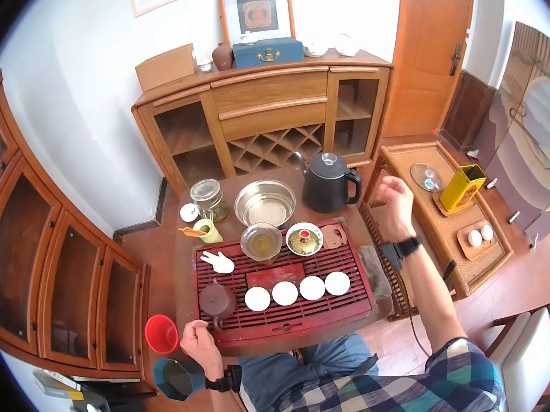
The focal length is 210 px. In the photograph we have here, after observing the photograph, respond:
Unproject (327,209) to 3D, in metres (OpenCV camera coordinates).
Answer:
(0.161, 0.010, 0.643)

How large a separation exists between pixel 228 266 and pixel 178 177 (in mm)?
866

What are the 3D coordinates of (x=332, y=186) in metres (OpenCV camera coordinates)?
(0.158, -0.054, 0.573)

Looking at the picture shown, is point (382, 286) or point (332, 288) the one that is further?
point (382, 286)

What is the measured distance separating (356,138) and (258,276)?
1610mm

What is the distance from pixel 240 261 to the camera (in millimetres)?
515

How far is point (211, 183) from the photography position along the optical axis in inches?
23.77

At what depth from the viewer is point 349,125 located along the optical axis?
1.634 metres

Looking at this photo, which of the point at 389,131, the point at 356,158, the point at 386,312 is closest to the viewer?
the point at 386,312

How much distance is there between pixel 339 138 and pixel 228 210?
1.440 meters

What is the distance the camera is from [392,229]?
0.407m

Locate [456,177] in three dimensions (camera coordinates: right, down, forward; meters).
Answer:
(0.653, -0.104, 0.556)

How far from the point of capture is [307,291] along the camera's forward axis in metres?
0.418

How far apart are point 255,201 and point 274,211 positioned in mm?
62

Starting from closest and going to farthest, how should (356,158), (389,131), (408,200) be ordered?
(408,200)
(356,158)
(389,131)

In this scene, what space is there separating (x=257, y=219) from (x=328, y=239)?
212mm

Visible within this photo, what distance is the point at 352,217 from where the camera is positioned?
0.637m

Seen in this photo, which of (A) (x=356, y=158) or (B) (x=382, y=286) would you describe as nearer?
(B) (x=382, y=286)

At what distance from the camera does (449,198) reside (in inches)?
22.50

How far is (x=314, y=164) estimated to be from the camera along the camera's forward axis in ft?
1.848

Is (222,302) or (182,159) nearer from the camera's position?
(222,302)

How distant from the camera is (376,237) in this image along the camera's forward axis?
0.998 metres

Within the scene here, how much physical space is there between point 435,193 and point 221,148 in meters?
1.033
